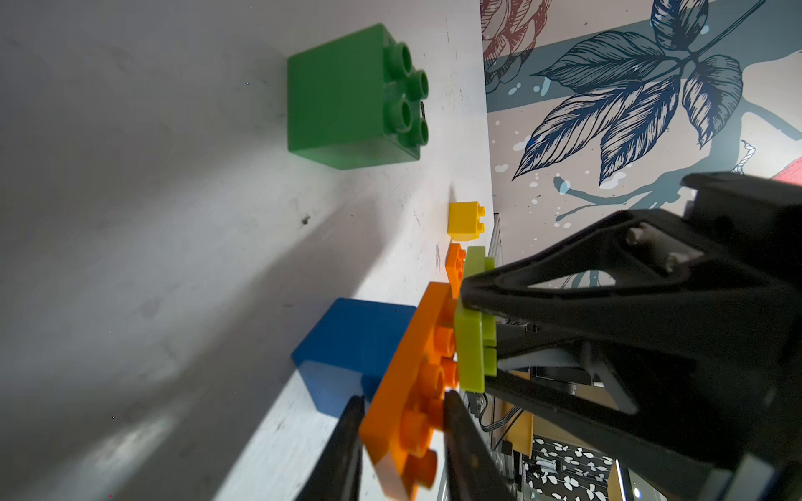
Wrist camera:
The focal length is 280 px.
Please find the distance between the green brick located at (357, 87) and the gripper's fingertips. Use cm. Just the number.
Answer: 9.7
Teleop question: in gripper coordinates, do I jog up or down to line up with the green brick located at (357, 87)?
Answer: up
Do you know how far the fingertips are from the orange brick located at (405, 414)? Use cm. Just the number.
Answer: 2.3
